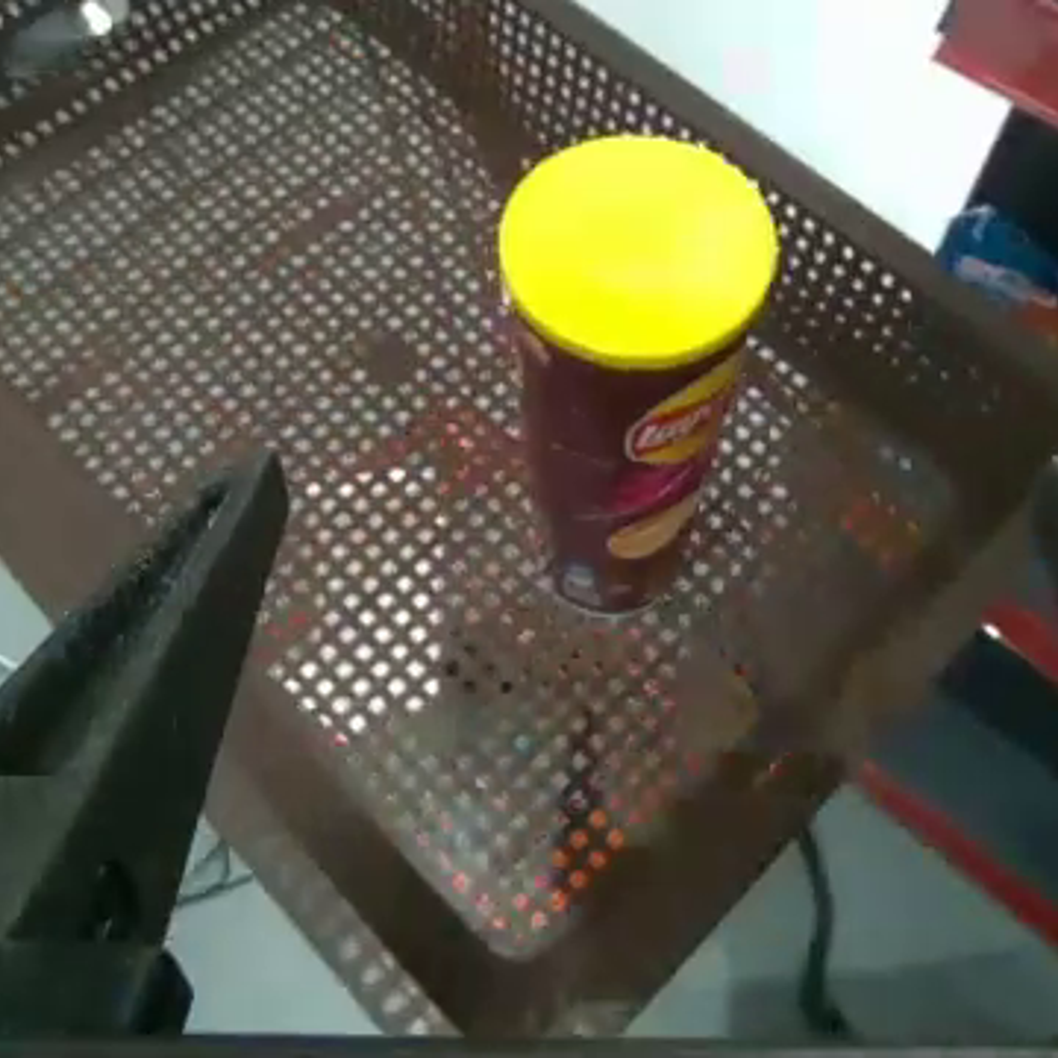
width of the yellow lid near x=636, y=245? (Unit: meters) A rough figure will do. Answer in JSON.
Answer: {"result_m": 0.07}
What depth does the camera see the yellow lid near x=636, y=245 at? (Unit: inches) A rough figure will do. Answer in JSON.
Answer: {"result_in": 10}
